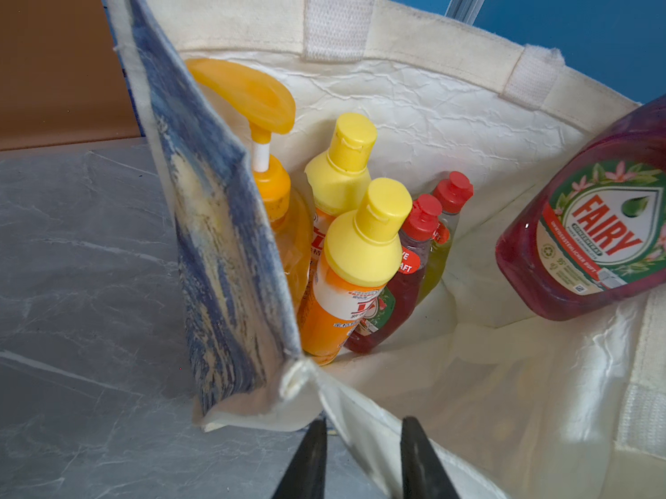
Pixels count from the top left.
TCP approach distance the dark red bottle near (621, 222) - 107 mm
tool-frame planar fingertip move to the dark red bottle near (621, 222) - 151 mm right; 28 mm up
